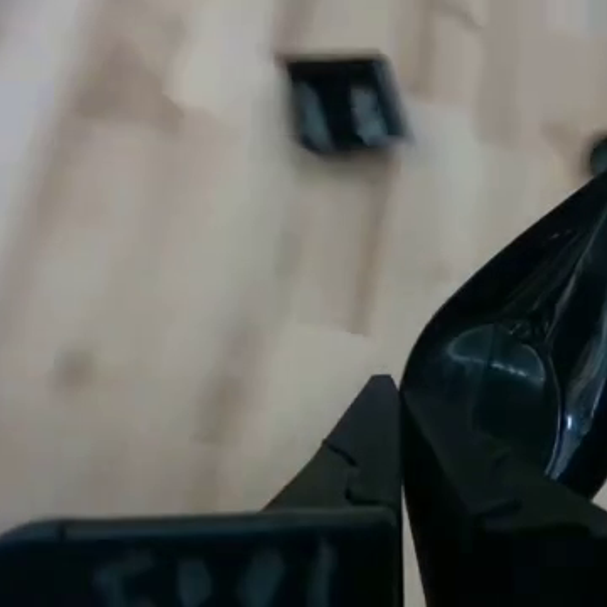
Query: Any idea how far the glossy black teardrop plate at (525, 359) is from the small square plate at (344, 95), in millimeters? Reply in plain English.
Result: The estimated distance from the small square plate at (344, 95) to the glossy black teardrop plate at (525, 359) is 227 millimeters.
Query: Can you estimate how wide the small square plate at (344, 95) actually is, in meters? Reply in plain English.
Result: A gripper closing on the small square plate at (344, 95) needs an opening of about 0.060 meters.
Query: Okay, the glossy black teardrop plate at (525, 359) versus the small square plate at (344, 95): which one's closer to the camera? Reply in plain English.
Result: Between the glossy black teardrop plate at (525, 359) and the small square plate at (344, 95), the one closer to the camera is the glossy black teardrop plate.
